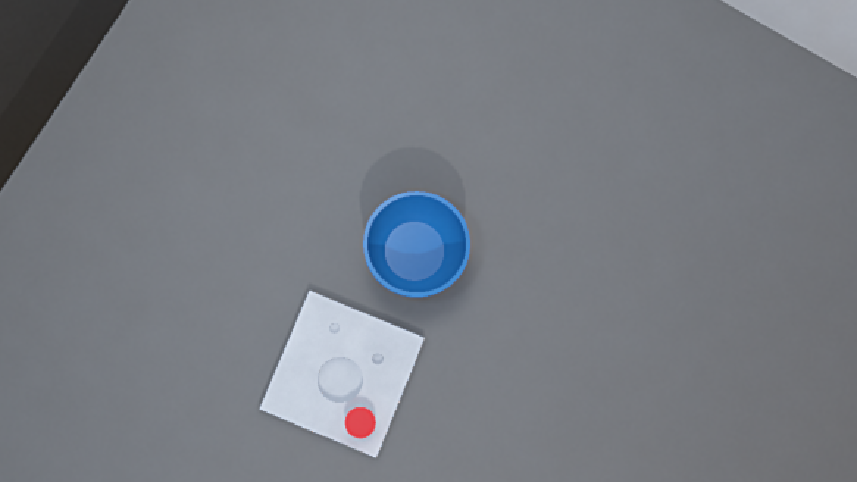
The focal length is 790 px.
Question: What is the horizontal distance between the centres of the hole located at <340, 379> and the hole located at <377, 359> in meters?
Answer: 0.043 meters

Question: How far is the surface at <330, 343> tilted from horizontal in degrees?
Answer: 0°

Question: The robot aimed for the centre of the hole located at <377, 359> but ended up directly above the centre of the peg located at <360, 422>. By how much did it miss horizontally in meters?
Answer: 0.065 meters

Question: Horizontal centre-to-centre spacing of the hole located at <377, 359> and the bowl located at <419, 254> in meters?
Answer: 0.116 meters

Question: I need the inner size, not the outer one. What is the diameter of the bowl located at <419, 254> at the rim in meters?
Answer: 0.095 meters

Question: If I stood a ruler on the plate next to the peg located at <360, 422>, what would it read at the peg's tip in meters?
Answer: 0.011 meters

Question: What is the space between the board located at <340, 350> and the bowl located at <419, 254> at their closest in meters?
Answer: 0.035 meters

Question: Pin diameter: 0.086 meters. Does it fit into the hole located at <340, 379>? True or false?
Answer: false

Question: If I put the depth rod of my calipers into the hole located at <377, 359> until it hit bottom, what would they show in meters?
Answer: 0.005 meters

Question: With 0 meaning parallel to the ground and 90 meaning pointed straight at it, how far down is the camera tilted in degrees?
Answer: 79°

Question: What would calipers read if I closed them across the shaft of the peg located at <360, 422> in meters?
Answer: 0.031 meters

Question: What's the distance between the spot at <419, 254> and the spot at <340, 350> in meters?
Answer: 0.126 meters

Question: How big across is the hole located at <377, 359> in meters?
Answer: 0.012 meters

